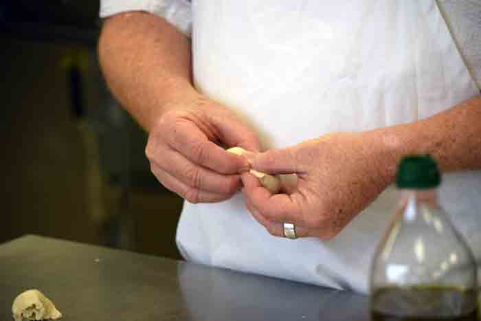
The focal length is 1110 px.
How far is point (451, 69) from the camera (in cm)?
117.6
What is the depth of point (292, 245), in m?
1.25
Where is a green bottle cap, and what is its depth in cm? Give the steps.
Location: (418, 172)
Edges: (397, 173), (439, 172)
Apparent size = sqrt((439 - 397)^2 + (173 - 172)^2) = 42 px
Real size ≈ 3.2 cm
Depth = focal length * real size / apparent size = 1110 * 3.2 / 42 = 84.6 cm
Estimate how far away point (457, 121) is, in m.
1.13
